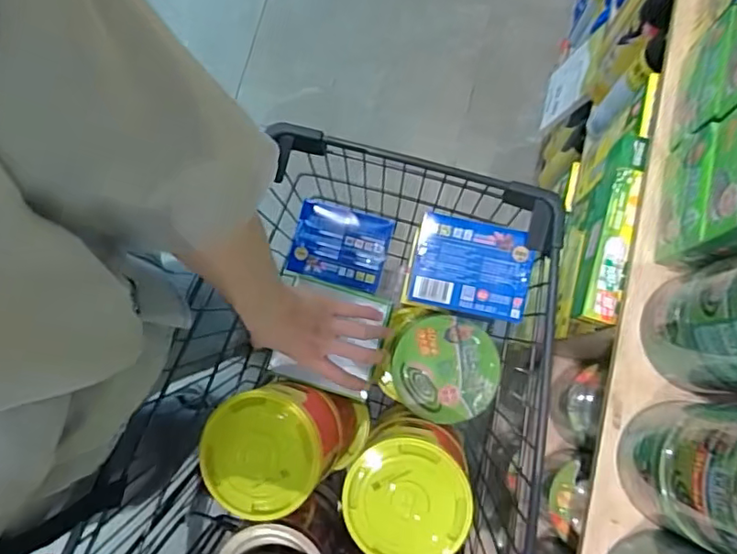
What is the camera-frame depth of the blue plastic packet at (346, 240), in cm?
82.0
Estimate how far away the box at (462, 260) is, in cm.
64.9
